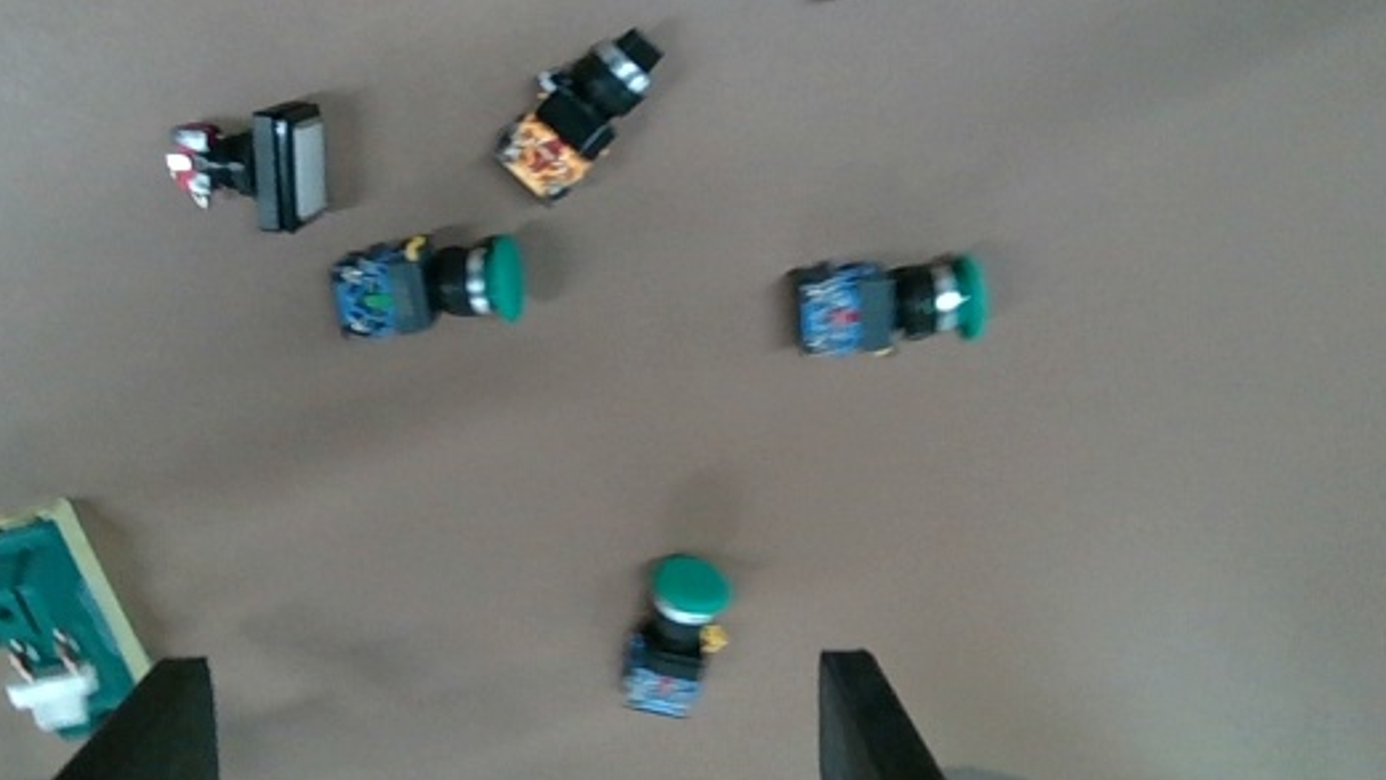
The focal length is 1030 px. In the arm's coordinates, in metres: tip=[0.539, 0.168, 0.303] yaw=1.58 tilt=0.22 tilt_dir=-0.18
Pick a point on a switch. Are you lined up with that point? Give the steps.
Switch: pixel (41, 613)
Spot straight below the gripper: (582, 206)
Gap right in the image ≈ -0.254 m
Gap up in the image ≈ -0.183 m
Image right, in the arm's axes = (cos(yaw), sin(yaw)) = (cos(1.58), sin(1.58)) = (-0.009, 1.000)
Image up, in the arm's axes = (-sin(yaw), cos(yaw)) = (-1.000, -0.009)
Move = gap right × image right + gap up × image up = -0.254 × (-0.009, 1.000) + (-0.183) × (-1.000, -0.009) = (0.185, -0.252) m
Goal = tip + move = (0.539, 0.168) + (0.185, -0.252) = (0.724, -0.084) m
Distance to move = √(0.185² + (-0.252)²) = 0.313 m
Lined up (within 0.02 m)? 0.313 ≥ 0.02, so no
